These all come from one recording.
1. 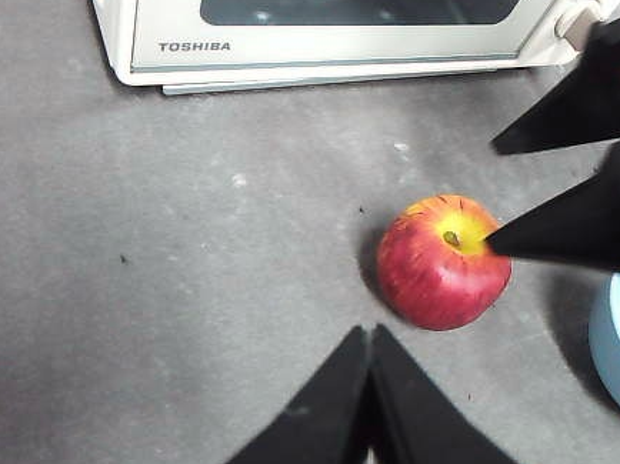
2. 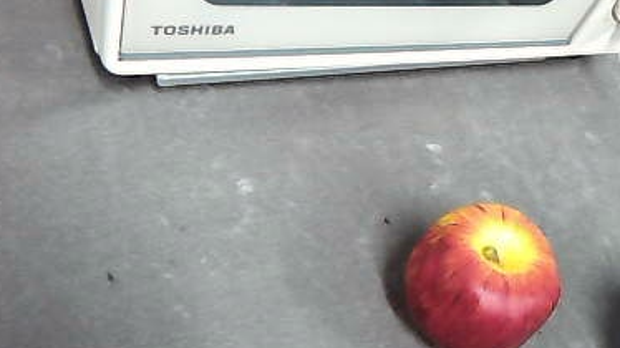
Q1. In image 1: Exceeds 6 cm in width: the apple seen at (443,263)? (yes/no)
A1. Yes

